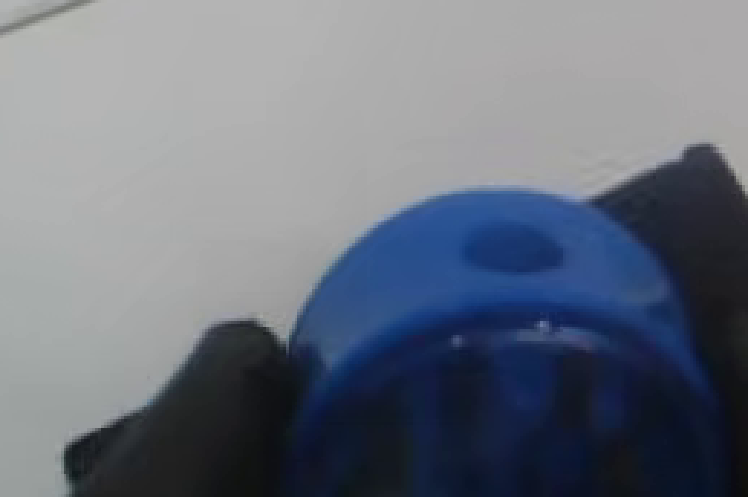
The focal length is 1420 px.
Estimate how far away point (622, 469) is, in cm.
9.7
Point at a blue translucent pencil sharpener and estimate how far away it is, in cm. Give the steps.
Position in the image: (506, 478)
Edge pixels: (293, 437), (720, 437)
Size in pixels = 720 - 293 = 427 px
Actual size ≈ 3.0 cm
Distance = focal length · actual size / size in pixels = 1420 · 3.0 / 427 = 10.0 cm
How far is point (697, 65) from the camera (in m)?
0.261
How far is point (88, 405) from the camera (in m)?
0.228
